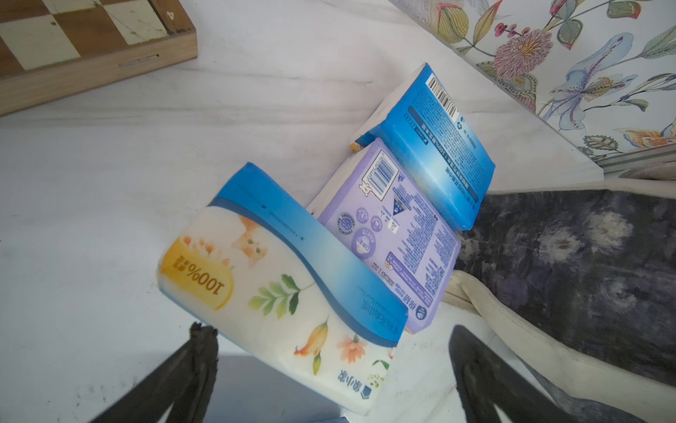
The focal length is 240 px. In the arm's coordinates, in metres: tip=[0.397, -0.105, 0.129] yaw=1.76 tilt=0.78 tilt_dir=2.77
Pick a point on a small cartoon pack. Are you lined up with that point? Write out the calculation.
Small cartoon pack: at (285, 293)
Spot straight below the gripper: (308, 321)
Offset right in the image ≈ -0.013 m
Offset up in the image ≈ 0.014 m
Image right, in the arm's axes = (cos(yaw), sin(yaw)) = (cos(1.76), sin(1.76)) = (-0.188, 0.982)
Image up, in the arm's axes = (-sin(yaw), cos(yaw)) = (-0.982, -0.188)
Move = offset right * image right + offset up * image up = -0.013 * (-0.188, 0.982) + 0.014 * (-0.982, -0.188) = (-0.011, -0.015) m
New position = tip + move = (0.397, -0.105) + (-0.011, -0.015) = (0.386, -0.120) m
Distance to move = sqrt((-0.011)^2 + (-0.015)^2) = 0.019 m
Lined up (within 0.02 m)? 0.019 < 0.02, so yes
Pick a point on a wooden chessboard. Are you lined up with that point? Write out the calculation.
Wooden chessboard: at (92, 48)
Spot straight below the gripper: (308, 321)
Offset right in the image ≈ -0.119 m
Offset up in the image ≈ 0.146 m
Image right, in the arm's axes = (cos(yaw), sin(yaw)) = (cos(1.76), sin(1.76)) = (-0.188, 0.982)
Image up, in the arm's axes = (-sin(yaw), cos(yaw)) = (-0.982, -0.188)
Move = offset right * image right + offset up * image up = -0.119 * (-0.188, 0.982) + 0.146 * (-0.982, -0.188) = (-0.121, -0.144) m
New position = tip + move = (0.397, -0.105) + (-0.121, -0.144) = (0.276, -0.249) m
Distance to move = sqrt((-0.121)^2 + (-0.144)^2) = 0.188 m
Lined up (within 0.02 m)? 0.188 >= 0.02, so no
